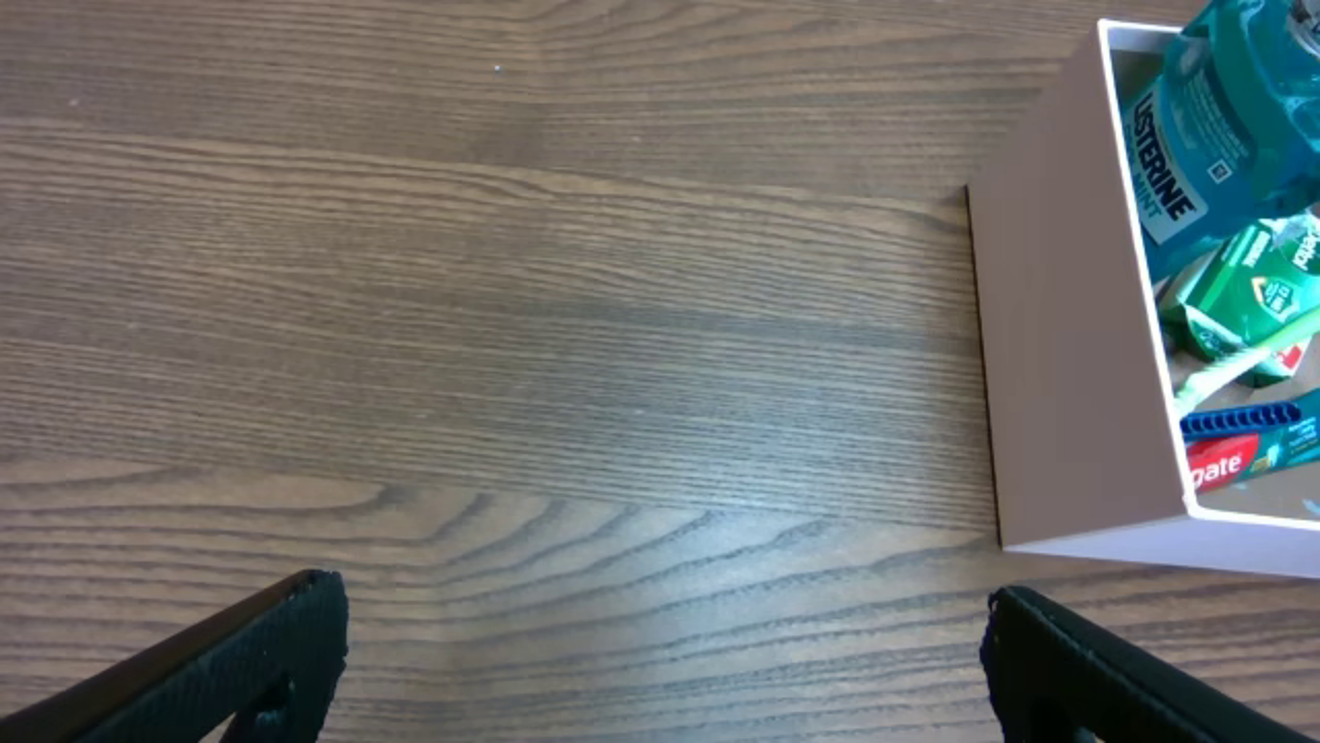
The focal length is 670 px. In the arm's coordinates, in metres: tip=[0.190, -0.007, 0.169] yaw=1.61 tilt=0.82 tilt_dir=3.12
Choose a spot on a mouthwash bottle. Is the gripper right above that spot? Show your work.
Mouthwash bottle: pixel (1222, 122)
Where the gripper would land: (626, 619)
Gap right in the image ≈ 0.183 m
Gap up in the image ≈ 0.151 m
Image right, in the arm's axes = (cos(yaw), sin(yaw)) = (cos(1.61), sin(1.61)) = (-0.039, 0.999)
Image up, in the arm's axes = (-sin(yaw), cos(yaw)) = (-0.999, -0.039)
Move = gap right × image right + gap up × image up = 0.183 × (-0.039, 0.999) + 0.151 × (-0.999, -0.039) = (-0.158, 0.177) m
Target = tip + move = (0.190, -0.007) + (-0.158, 0.177) = (0.032, 0.170) m
Length of the move = √((-0.158)² + 0.177²) = 0.237 m
Lined up (within 0.02 m)? 0.237 ≥ 0.02, so no
